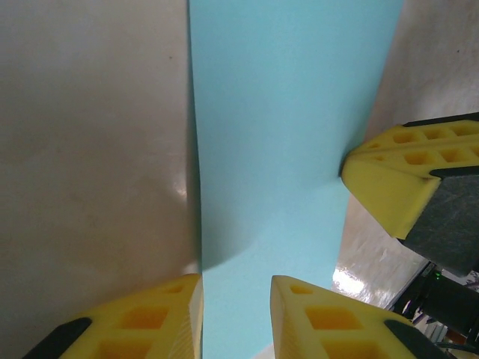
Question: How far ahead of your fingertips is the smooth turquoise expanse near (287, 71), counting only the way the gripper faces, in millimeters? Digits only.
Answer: 33

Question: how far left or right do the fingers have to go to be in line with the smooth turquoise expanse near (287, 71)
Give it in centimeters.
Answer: right by 1.6

